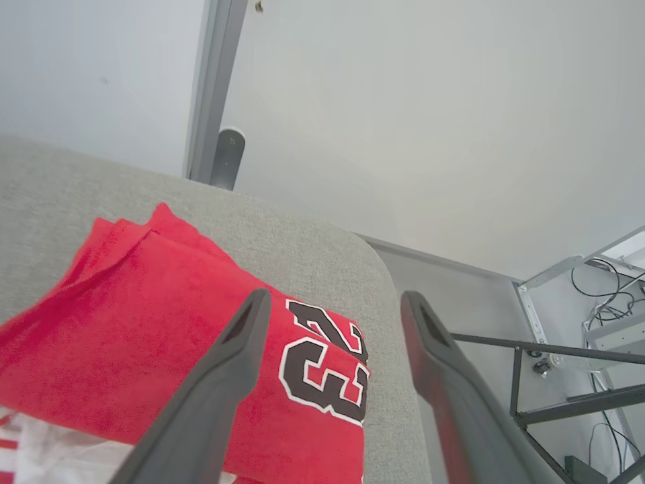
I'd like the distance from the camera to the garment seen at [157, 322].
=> The distance from the camera to the garment seen at [157, 322] is 18.6 centimeters.
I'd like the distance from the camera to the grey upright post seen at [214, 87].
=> The distance from the camera to the grey upright post seen at [214, 87] is 42.6 centimeters.
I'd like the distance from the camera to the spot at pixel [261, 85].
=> The distance from the camera to the spot at pixel [261, 85] is 48.7 centimeters.
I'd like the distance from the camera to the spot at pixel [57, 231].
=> The distance from the camera to the spot at pixel [57, 231] is 23.9 centimeters.
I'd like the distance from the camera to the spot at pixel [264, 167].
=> The distance from the camera to the spot at pixel [264, 167] is 60.4 centimeters.
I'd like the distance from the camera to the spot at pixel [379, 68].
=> The distance from the camera to the spot at pixel [379, 68] is 48.1 centimeters.
